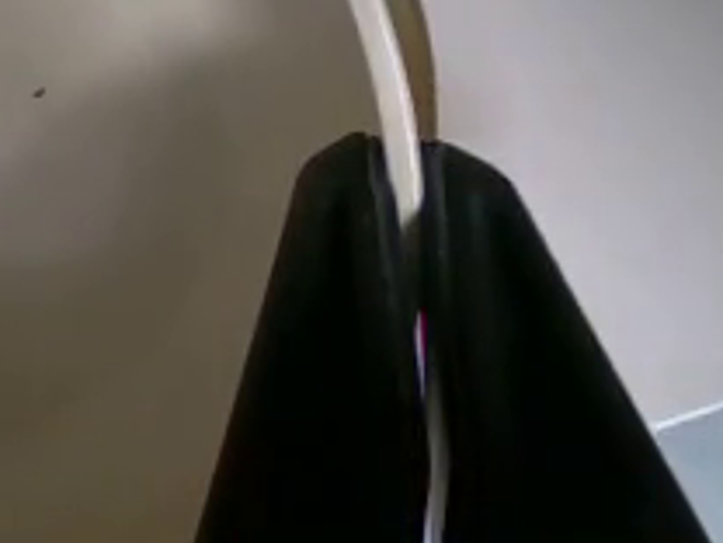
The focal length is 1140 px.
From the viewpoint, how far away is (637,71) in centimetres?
21.2

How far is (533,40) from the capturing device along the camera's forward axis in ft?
0.699

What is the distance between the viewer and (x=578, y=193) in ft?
0.707

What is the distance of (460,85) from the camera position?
0.705ft

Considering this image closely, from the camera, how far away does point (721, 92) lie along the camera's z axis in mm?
211

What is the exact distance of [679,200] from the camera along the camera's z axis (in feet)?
0.702

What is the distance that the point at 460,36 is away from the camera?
0.702 ft

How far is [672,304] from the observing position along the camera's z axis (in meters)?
0.216
